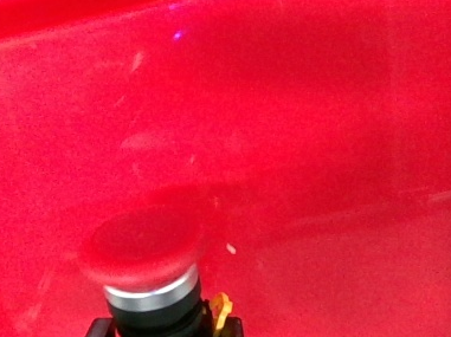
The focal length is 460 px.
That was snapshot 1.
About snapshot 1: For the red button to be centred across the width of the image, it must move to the right.
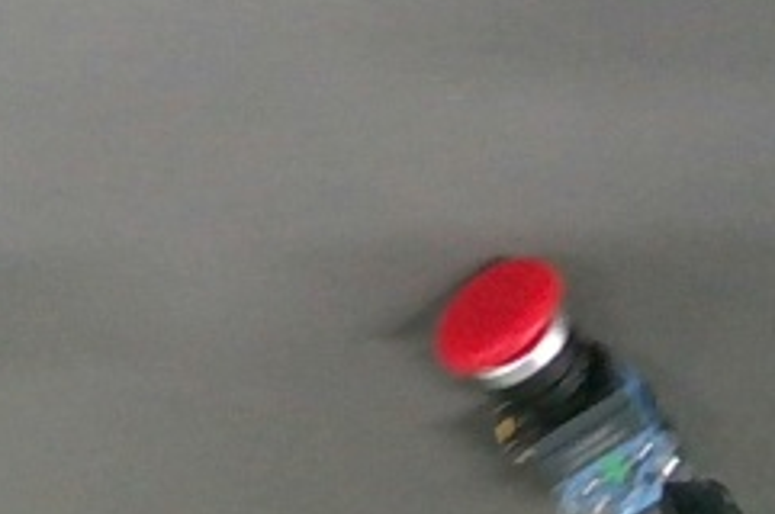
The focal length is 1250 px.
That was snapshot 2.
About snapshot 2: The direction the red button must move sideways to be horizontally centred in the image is left.
